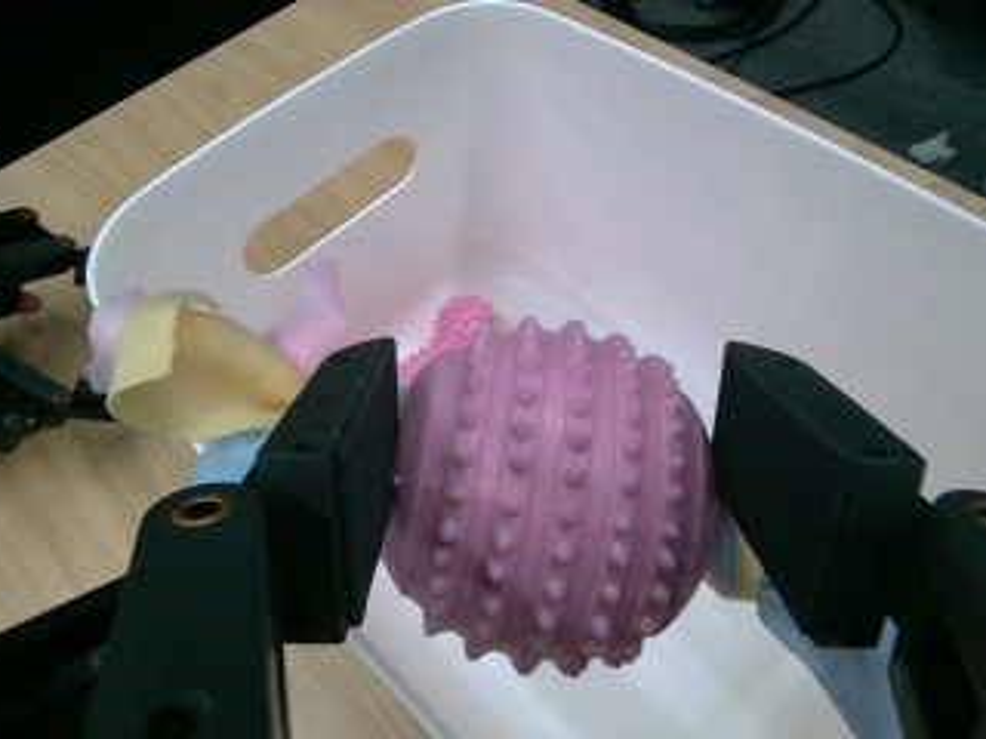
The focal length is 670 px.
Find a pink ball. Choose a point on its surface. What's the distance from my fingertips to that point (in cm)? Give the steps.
Where the fingertips would meet: at (556, 420), depth ≈ 11.2 cm
Pink ball: at (556, 506), depth ≈ 9.4 cm
Forward = object depth - fingertip depth = 9.4 - 11.2 = -1.8 cm
Right of the fingertips ≈ -0.1 cm
Down from the fingertips ≈ 1.1 cm
Total distance = √(forward² + right² + down²) = √((-1.8)² + (-0.1)² + 1.1²) = 2.1 cm
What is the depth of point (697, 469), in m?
0.101
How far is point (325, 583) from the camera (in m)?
0.077
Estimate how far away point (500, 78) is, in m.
0.261
